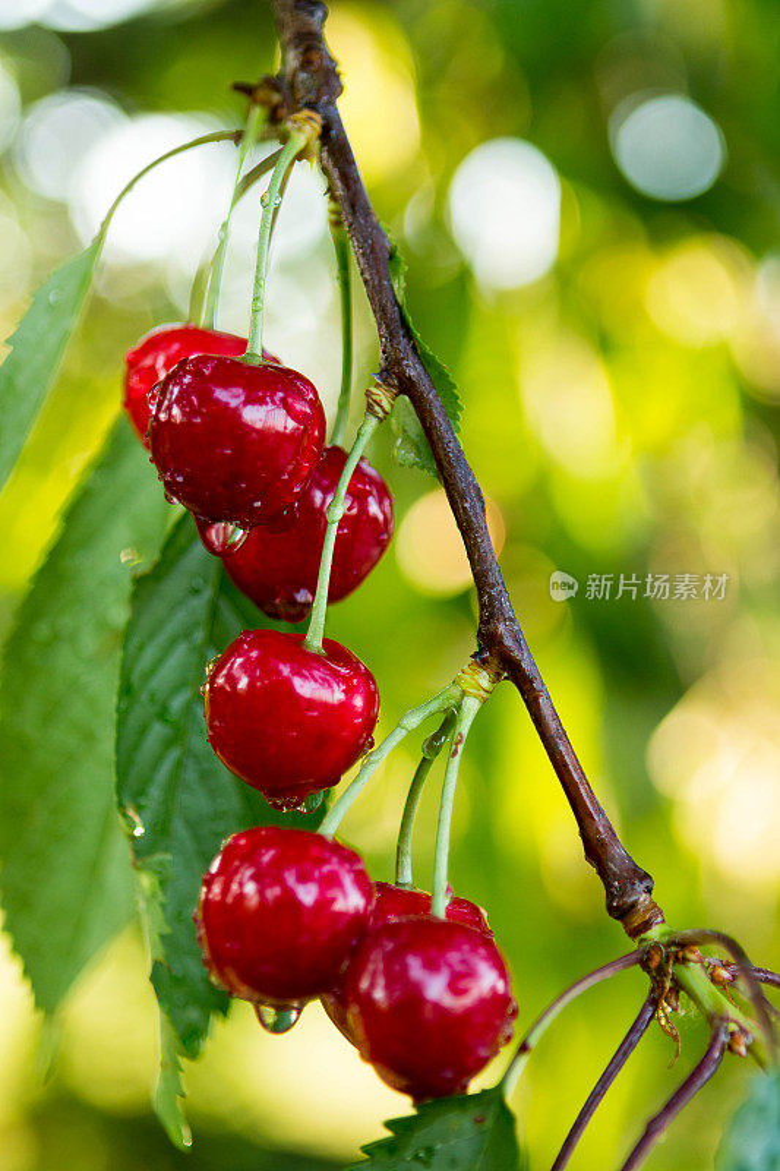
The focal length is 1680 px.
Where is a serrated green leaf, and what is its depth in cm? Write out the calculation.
Pixel: (179, 761)
Edges: (179, 524), (188, 1056)
Span in pixels = √((188 − 179)² + (1056 − 524)²) = 532 px
Real span ≈ 7.9 cm
Depth = focal length × real span / span in pixels = 1680 × 7.9 / 532 = 24.9 cm
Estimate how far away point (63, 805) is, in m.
0.285
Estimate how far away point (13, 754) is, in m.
0.285
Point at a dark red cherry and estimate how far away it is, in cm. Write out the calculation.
Pixel: (281, 914)
Edges: (231, 994), (328, 839)
Span in pixels = √((328 − 231)² + (994 − 839)²) = 183 px
Real span ≈ 2.1 cm
Depth = focal length × real span / span in pixels = 1680 × 2.1 / 183 = 19.3 cm
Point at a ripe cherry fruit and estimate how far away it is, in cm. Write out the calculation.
Pixel: (289, 713)
Edges: (210, 672), (362, 751)
Span in pixels = √((362 − 210)² + (751 − 672)²) = 171 px
Real span ≈ 2.1 cm
Depth = focal length × real span / span in pixels = 1680 × 2.1 / 171 = 20.6 cm
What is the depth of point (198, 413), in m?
0.211
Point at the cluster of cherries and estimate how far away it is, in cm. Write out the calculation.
Pixel: (306, 723)
Edges: (207, 331), (394, 1086)
Span in pixels = √((394 − 207)² + (1086 − 331)²) = 778 px
Real span ≈ 9.6 cm
Depth = focal length × real span / span in pixels = 1680 × 9.6 / 778 = 20.7 cm
